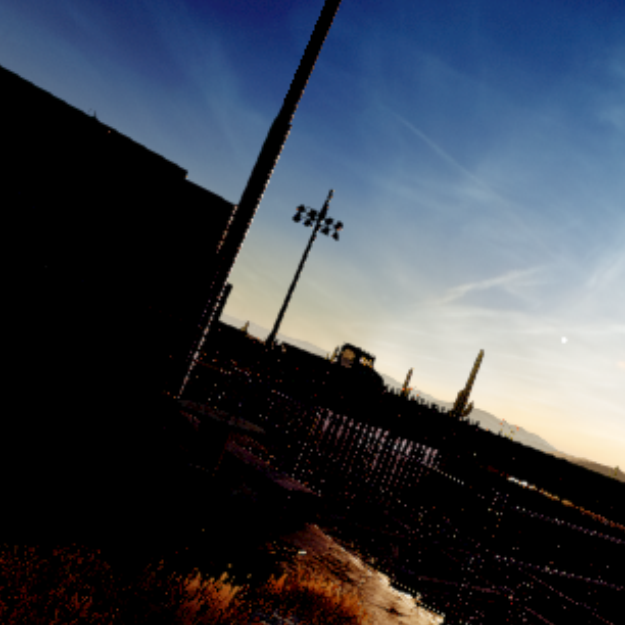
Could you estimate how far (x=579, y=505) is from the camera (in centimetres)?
3462

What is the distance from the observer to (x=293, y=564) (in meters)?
6.17

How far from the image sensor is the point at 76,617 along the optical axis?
382 cm

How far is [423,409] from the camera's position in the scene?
40099 millimetres

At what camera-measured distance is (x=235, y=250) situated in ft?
40.0

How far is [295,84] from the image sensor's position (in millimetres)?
12450

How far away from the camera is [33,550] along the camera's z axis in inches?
179

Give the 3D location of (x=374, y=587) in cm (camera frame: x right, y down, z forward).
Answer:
(64, 278, 630)

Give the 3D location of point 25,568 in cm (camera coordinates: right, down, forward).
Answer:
(-173, 163, 432)

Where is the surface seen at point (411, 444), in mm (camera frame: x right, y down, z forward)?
(6242, 8280, 39141)

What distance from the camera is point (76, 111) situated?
7.47 m

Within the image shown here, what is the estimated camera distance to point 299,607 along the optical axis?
4940 millimetres
